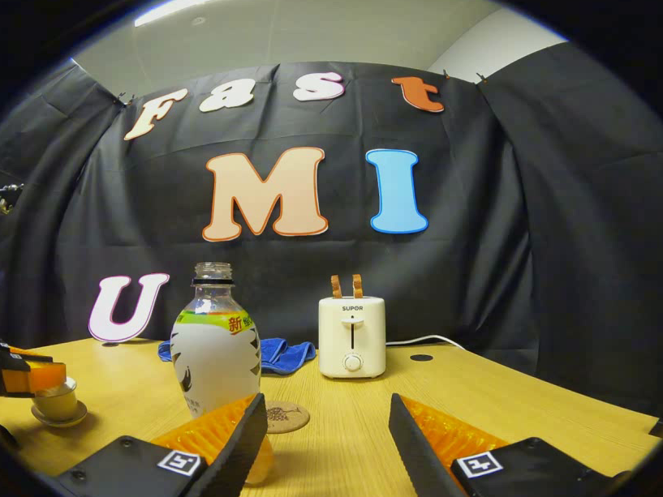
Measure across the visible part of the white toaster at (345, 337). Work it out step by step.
Actual size ≈ 12.6 cm
Edges: (318, 337), (385, 337)
Apparent size = 385 - 318 = 67 px
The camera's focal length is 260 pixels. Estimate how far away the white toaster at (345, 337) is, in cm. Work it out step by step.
Depth = focal length * actual size / apparent size = 260 * 12.6 / 67 = 48.9 cm
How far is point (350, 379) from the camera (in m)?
0.469
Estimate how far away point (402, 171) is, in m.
0.707
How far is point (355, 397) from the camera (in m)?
0.381
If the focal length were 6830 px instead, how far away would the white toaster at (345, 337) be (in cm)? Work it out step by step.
Depth = focal length * actual size / apparent size = 6830 * 12.6 / 67 = 1284.4 cm
